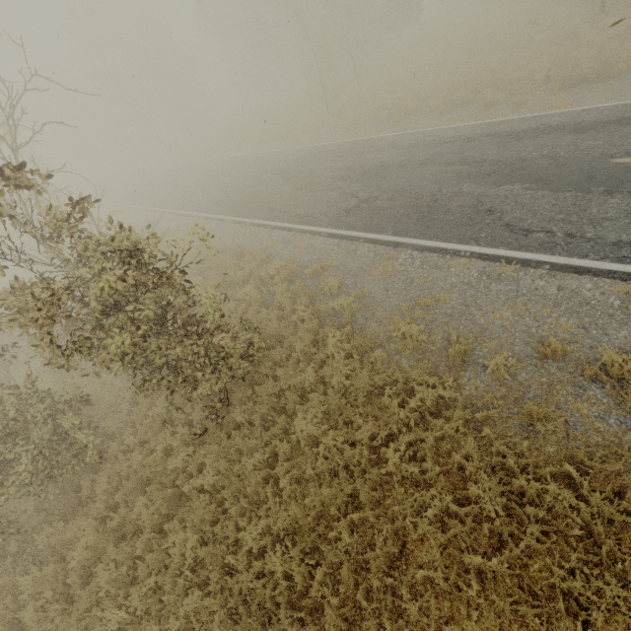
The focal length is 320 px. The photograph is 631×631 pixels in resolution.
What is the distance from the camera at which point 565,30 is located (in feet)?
49.2

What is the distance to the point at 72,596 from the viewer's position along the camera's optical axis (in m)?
6.10

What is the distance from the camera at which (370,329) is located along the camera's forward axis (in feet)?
24.0

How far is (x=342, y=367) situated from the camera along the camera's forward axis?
6.95 meters

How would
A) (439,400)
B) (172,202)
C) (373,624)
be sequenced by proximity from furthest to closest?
(172,202)
(439,400)
(373,624)

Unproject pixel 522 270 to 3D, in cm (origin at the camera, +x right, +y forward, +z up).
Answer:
(451, 689, 98)

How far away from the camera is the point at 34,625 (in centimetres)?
555

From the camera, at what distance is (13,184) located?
13.5 ft

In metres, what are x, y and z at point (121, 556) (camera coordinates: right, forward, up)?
(-3.65, 5.95, -4.55)

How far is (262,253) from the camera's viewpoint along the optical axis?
1131cm

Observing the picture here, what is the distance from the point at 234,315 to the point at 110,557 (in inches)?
236

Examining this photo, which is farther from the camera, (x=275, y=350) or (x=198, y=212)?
(x=198, y=212)

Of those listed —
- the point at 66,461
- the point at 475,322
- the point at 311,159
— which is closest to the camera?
the point at 475,322

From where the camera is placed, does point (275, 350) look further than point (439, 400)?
Yes

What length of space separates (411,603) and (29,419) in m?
8.14

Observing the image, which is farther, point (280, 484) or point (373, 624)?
point (280, 484)

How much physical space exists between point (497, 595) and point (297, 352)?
5252 millimetres

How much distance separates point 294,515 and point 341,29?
30417 mm

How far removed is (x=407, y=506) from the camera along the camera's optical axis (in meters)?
4.84

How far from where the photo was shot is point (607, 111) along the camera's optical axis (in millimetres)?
9367
